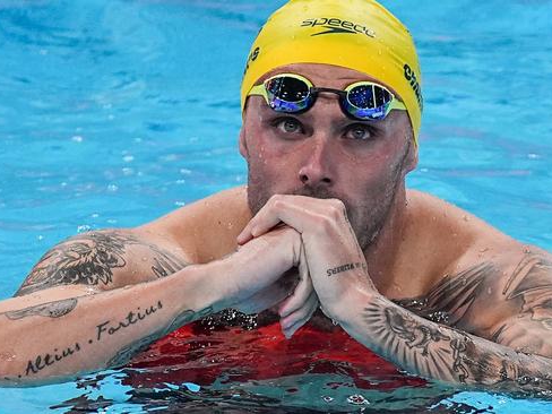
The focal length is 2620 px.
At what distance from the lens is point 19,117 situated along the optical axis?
1767 cm

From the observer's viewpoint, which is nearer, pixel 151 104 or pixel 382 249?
pixel 382 249

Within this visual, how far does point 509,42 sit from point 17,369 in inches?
521

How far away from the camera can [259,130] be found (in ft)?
28.1

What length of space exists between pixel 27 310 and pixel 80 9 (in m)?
13.6

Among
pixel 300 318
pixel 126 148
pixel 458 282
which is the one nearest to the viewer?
pixel 300 318

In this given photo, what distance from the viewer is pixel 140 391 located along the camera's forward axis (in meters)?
8.01

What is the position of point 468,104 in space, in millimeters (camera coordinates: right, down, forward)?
(1324, -703, 17989)

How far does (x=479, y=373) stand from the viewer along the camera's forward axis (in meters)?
7.43

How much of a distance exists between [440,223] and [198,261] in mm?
907

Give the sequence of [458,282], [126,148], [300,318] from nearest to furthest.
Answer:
1. [300,318]
2. [458,282]
3. [126,148]

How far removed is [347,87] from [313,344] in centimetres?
95

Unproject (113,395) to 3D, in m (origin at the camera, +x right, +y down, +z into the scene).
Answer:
(-0.49, 0.57, 7.89)

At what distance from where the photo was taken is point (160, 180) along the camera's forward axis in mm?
15444

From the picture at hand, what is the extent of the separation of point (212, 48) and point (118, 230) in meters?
11.3

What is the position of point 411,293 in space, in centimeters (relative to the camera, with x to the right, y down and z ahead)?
(47, 30, 914)

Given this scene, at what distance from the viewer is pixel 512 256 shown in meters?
8.89

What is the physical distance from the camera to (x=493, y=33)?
2078cm

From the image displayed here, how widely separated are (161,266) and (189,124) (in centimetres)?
858

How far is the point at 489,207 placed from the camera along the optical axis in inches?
583

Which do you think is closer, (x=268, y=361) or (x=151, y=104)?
(x=268, y=361)

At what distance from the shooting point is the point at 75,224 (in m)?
14.1

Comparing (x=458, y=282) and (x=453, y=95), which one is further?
(x=453, y=95)
